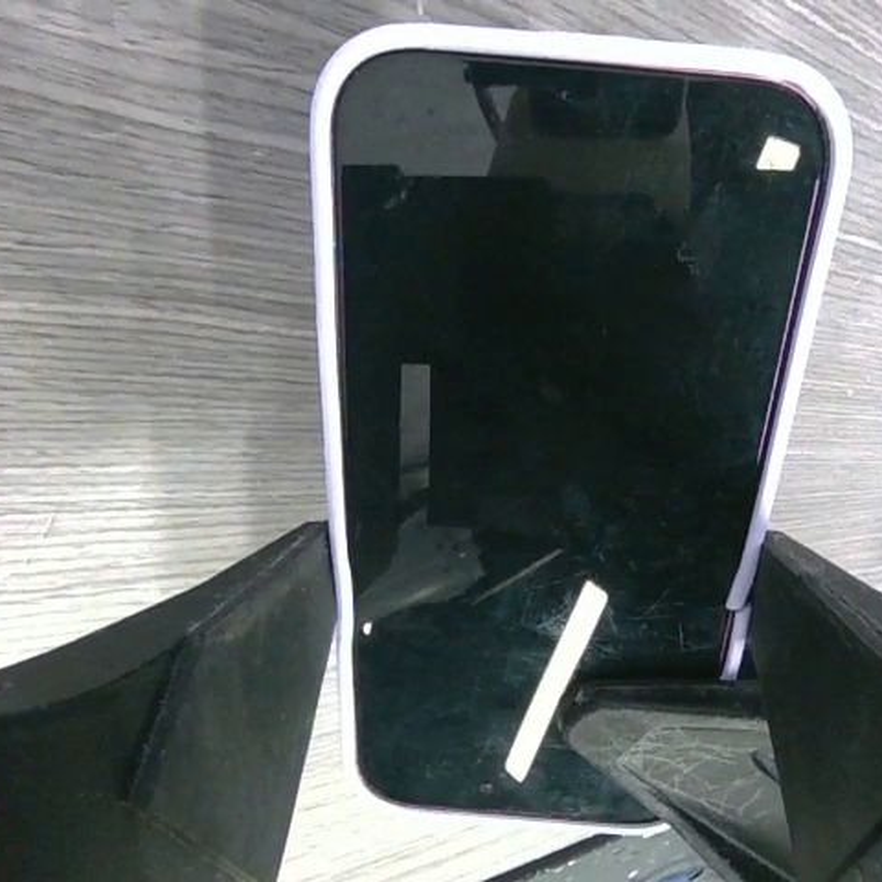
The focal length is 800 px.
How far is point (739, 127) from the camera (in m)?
0.11
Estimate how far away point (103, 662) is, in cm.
8.2
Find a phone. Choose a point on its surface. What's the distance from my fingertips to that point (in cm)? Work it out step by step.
Where the fingertips would meet: pixel (534, 540), depth ≈ 14.9 cm
Phone: pixel (581, 188), depth ≈ 11.0 cm
Ahead = object depth - fingertip depth = 11.0 - 14.9 = -3.9 cm
Right of the fingertips ≈ 0.7 cm
Down from the fingertips ≈ -5.4 cm
Total distance = √(ahead² + right² + down²) = √((-3.9)² + 0.7² + (-5.4)²) = 6.7 cm
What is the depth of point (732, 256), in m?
0.11
